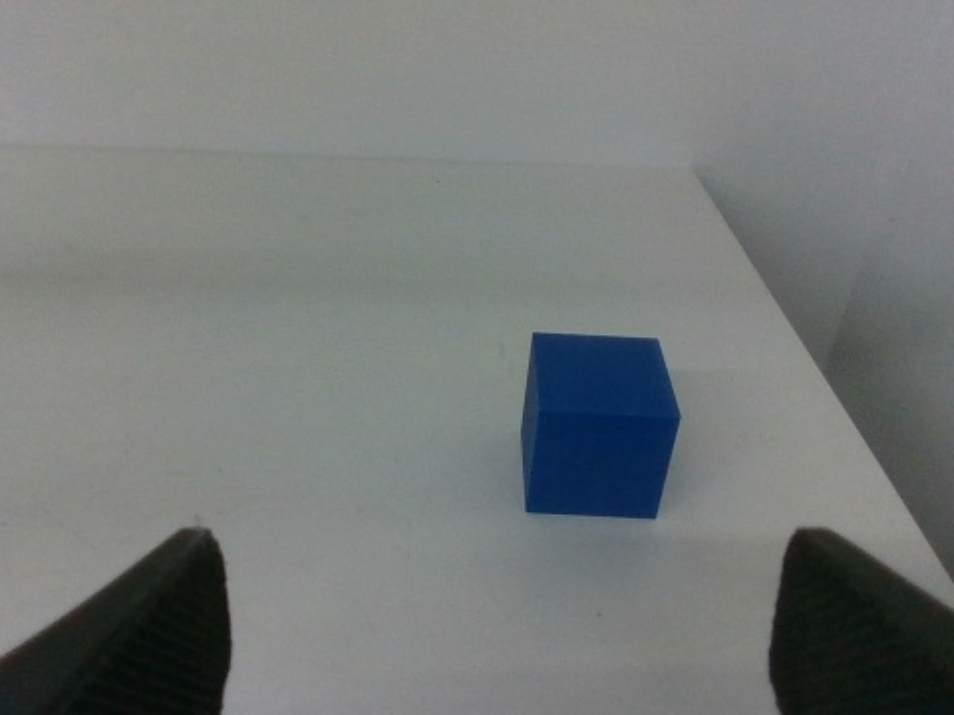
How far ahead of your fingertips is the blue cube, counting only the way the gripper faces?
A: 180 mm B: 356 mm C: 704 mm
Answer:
A
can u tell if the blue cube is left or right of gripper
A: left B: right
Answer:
B
